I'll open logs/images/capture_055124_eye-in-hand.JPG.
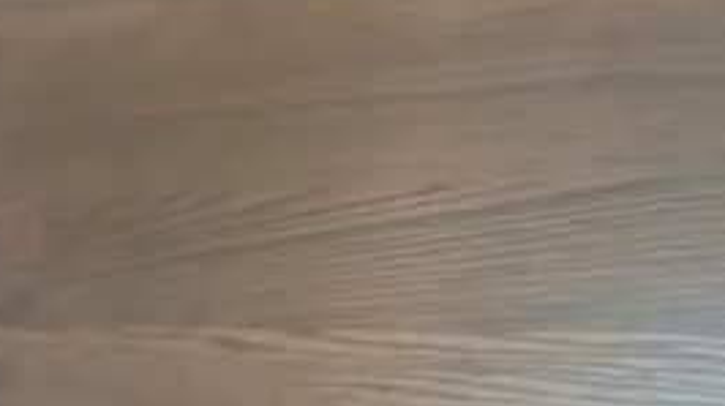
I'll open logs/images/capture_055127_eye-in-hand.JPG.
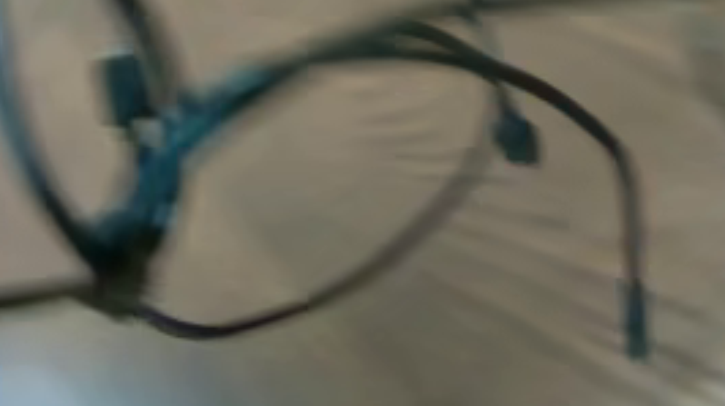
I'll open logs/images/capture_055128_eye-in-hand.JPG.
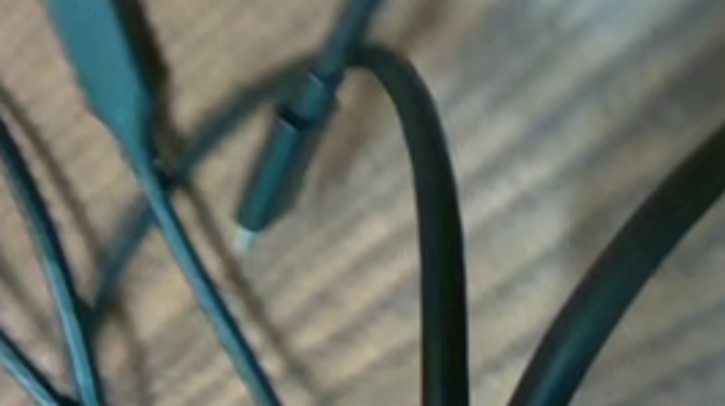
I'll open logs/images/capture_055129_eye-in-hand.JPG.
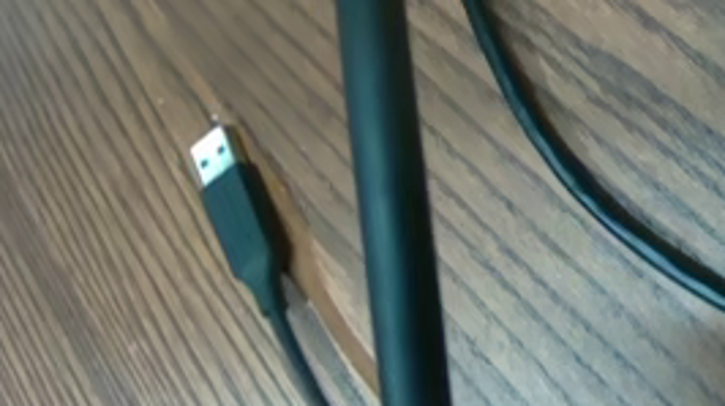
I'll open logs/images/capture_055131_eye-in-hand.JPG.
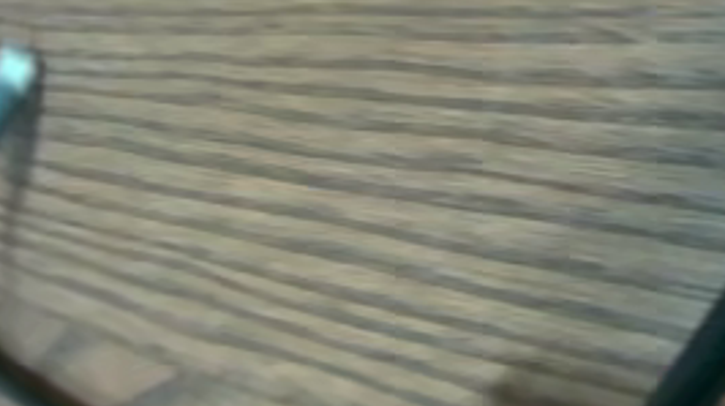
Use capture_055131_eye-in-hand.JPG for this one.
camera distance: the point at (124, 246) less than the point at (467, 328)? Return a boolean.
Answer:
False
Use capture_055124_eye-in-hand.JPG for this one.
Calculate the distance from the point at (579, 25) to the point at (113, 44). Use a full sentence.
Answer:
Between the point at (579, 25) and the point at (113, 44), the distance is 46.7 centimetres.
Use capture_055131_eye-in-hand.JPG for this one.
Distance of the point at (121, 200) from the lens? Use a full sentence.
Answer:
The distance from the camera to the point at (121, 200) is 16.8 centimetres.
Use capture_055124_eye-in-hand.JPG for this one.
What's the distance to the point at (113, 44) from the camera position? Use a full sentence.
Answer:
From where the picture was taken, the point at (113, 44) is about 90.7 centimetres away.
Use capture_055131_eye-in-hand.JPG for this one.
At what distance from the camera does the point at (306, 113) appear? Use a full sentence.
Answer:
As far as I can tell, the point at (306, 113) is 13.7 centimetres from the camera.
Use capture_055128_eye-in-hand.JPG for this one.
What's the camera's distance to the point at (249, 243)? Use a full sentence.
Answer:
The distance from the camera to the point at (249, 243) is 17.3 centimetres.
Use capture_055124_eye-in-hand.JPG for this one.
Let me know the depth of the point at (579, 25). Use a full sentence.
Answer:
The z-distance from the camera to the point at (579, 25) is 71.2 centimetres.
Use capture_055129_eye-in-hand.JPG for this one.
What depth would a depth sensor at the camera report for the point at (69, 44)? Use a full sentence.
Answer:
The distance between the lens and the point at (69, 44) is 26.5 centimetres.
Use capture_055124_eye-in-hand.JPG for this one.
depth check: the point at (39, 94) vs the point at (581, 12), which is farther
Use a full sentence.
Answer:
From the camera's viewpoint, the farther of the point at (39, 94) and the point at (581, 12) is the point at (39, 94).
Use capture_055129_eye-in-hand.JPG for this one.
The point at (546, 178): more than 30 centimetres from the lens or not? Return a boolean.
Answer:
False
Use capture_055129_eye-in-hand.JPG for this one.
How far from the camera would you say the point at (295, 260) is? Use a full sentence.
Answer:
The point at (295, 260) has a depth from the camera of 21.8 centimetres.
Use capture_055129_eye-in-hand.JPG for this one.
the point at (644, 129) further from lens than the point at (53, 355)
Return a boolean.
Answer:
False
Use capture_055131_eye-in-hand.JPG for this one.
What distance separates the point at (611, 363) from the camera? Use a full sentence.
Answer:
The estimated depth of the point at (611, 363) from the camera is 10.3 centimetres.
